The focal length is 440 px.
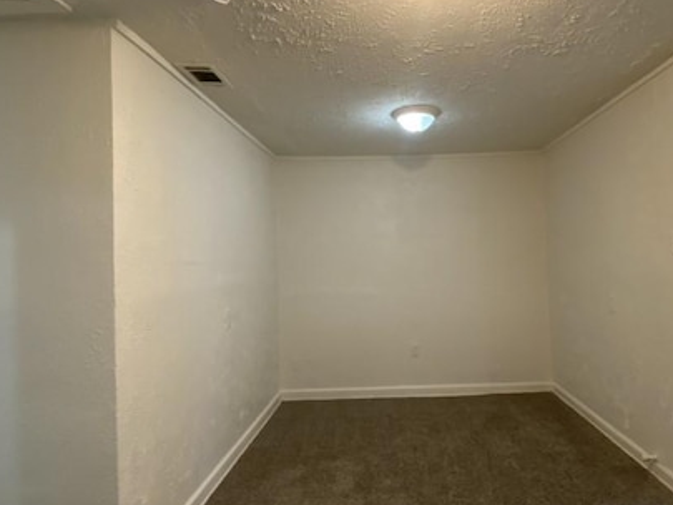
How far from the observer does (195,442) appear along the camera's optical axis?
2.52 m

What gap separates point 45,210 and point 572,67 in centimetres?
246

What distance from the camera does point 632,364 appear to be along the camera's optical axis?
2564 millimetres

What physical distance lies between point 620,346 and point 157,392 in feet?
8.97

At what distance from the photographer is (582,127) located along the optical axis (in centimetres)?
314

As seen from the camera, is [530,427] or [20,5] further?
[530,427]

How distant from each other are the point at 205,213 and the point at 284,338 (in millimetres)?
1963

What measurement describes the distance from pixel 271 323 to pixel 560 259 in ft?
8.71

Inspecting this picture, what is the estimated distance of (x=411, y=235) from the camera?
4.26m

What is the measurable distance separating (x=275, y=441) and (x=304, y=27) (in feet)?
9.23

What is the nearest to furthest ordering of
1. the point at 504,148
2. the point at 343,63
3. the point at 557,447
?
the point at 343,63 < the point at 557,447 < the point at 504,148

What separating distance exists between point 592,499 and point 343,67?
2610 mm

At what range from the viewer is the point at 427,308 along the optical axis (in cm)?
425

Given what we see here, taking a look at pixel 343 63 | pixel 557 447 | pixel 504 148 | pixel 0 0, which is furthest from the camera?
pixel 504 148

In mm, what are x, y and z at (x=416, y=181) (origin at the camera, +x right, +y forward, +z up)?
(808, 4241, 691)

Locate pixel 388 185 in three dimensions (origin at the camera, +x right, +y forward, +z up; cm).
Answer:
(53, 427, 66)

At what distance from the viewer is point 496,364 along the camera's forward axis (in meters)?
4.16

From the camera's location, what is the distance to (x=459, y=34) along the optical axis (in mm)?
1812

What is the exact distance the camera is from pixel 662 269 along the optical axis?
220 centimetres

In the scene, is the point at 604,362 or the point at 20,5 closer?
the point at 20,5

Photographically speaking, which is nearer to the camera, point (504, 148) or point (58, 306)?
point (58, 306)

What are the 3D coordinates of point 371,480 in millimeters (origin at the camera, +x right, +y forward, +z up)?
(231, 2657, -1353)

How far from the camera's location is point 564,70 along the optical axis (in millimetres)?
2152
